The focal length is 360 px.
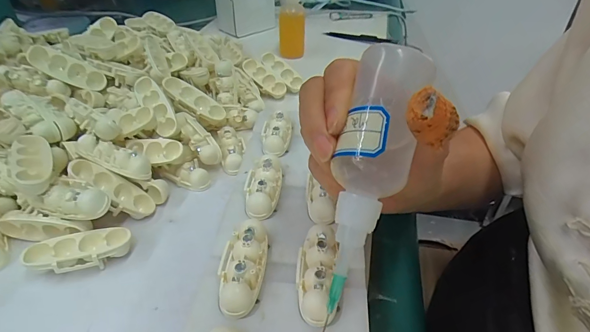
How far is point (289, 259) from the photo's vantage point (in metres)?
0.231

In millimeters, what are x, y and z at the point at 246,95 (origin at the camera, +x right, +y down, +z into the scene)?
(-53, -77, 396)

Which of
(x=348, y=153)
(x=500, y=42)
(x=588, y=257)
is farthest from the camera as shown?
(x=500, y=42)

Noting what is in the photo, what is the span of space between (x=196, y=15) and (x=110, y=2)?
205 millimetres

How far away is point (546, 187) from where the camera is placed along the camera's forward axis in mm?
244

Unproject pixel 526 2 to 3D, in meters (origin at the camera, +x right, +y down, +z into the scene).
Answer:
(0.936, -0.663, 1.461)

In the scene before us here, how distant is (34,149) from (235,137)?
0.160m

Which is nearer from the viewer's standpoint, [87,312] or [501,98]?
[87,312]

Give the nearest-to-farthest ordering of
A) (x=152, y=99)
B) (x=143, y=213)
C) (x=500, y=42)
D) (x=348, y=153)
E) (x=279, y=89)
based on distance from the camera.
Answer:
(x=348, y=153)
(x=143, y=213)
(x=152, y=99)
(x=279, y=89)
(x=500, y=42)

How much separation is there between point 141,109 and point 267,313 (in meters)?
0.200

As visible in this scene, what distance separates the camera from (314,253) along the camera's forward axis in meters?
0.219

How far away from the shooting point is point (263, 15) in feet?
2.075

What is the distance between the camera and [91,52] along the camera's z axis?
1.164 feet

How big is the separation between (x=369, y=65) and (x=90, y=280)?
22.1cm

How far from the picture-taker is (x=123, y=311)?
0.728 ft

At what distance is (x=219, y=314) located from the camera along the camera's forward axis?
0.659ft

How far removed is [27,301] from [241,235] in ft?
0.463

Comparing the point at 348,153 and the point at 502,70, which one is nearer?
the point at 348,153

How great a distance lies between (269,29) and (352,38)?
0.518 feet

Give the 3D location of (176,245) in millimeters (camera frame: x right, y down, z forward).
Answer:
(-85, 57, 260)

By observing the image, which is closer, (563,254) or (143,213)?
(563,254)

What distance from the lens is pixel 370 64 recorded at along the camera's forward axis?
7.04 inches

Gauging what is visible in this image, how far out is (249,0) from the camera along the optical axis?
0.590 metres
